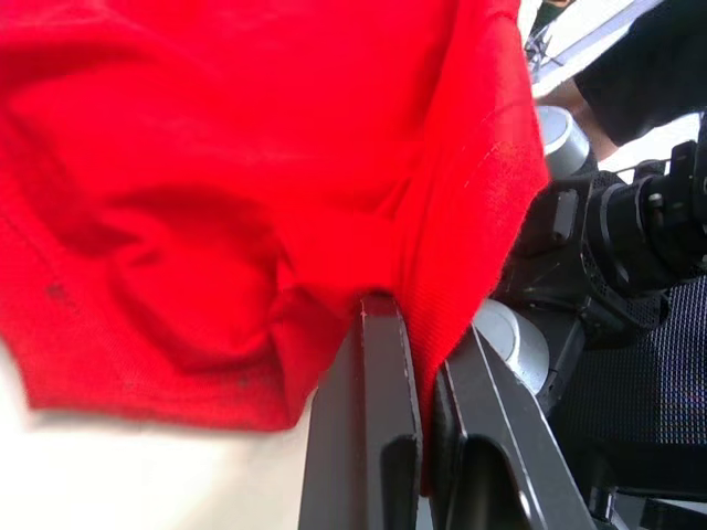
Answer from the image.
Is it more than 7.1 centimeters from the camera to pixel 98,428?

yep

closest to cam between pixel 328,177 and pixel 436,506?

pixel 436,506

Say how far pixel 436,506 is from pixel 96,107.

12.4 centimeters

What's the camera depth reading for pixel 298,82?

11.8 centimeters

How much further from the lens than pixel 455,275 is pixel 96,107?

4.9 centimeters

